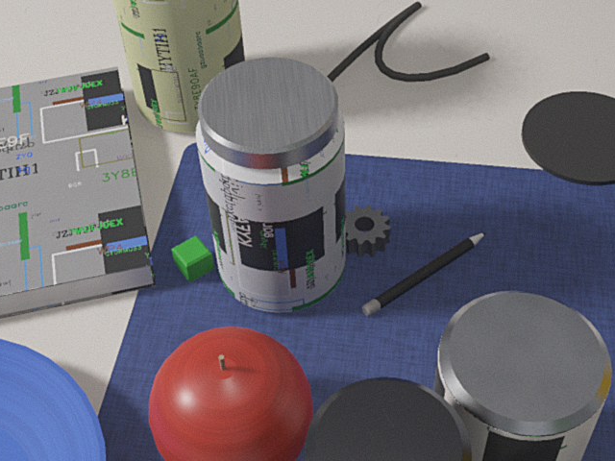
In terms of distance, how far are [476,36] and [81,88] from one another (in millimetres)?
297

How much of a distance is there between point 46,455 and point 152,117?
0.839ft

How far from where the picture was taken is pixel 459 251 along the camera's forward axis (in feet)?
1.914

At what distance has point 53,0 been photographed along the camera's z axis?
0.774 m

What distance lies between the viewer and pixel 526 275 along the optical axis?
57.8 centimetres

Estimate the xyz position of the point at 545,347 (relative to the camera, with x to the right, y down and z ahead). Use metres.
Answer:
(0.104, 0.051, 0.416)

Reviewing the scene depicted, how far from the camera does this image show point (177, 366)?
1.517 feet

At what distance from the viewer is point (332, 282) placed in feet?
1.842

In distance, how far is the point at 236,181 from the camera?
47.7 cm

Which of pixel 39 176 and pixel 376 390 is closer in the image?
pixel 376 390

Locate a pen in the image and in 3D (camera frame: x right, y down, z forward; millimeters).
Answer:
(421, 275), at (68, 27, 572)

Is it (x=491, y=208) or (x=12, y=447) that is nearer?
(x=12, y=447)

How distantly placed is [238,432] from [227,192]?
0.123 meters

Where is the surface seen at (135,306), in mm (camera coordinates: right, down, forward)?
(-104, 46, 573)

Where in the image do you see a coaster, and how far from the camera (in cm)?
[587, 138], 64.5 cm

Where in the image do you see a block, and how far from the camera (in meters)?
(193,258), 0.572 meters

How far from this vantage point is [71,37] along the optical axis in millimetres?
742

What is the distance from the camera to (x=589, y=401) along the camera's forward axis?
15.69 inches

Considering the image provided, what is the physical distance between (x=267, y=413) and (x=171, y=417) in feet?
0.152
